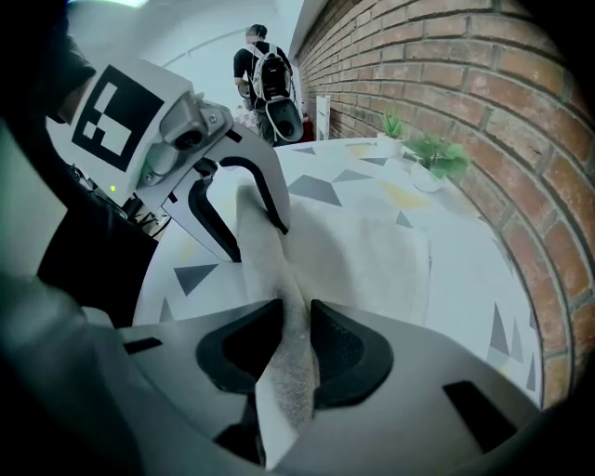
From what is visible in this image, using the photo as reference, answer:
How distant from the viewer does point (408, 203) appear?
0.19 metres

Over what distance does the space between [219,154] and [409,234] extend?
0.22 m

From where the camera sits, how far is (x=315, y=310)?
0.337 feet

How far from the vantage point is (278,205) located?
0.13 metres

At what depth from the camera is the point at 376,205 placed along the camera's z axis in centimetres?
18.9

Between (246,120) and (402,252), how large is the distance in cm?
240.3

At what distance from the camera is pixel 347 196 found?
8.16 inches

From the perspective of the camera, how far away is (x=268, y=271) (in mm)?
132

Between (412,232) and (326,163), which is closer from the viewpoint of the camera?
(412,232)

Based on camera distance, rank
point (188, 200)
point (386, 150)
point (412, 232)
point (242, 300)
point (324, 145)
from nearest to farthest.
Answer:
point (188, 200) < point (242, 300) < point (412, 232) < point (386, 150) < point (324, 145)

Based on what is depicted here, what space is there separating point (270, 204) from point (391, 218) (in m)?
0.16

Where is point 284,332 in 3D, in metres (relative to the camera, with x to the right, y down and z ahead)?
(-0.012, 0.085, 0.108)

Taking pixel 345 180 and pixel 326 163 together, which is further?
pixel 326 163

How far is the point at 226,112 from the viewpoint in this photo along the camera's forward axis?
0.08m

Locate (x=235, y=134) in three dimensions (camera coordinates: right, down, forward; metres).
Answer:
(-0.050, -0.080, 0.093)

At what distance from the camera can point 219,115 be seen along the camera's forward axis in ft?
0.24

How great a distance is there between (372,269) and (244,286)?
0.448 feet

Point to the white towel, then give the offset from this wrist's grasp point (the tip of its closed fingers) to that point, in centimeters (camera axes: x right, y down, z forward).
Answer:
(372,250), offset (9.1, -3.5, 4.2)
